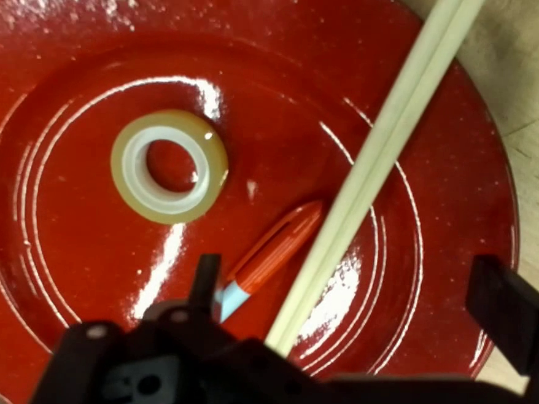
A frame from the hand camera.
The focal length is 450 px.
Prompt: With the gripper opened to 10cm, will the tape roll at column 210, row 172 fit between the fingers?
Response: yes

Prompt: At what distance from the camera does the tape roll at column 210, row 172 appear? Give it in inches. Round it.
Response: The depth is 7in.

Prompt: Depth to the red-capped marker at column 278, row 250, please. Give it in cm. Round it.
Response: Close to 19cm.

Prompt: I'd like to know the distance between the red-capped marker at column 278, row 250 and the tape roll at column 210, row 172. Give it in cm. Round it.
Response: I get 4cm.

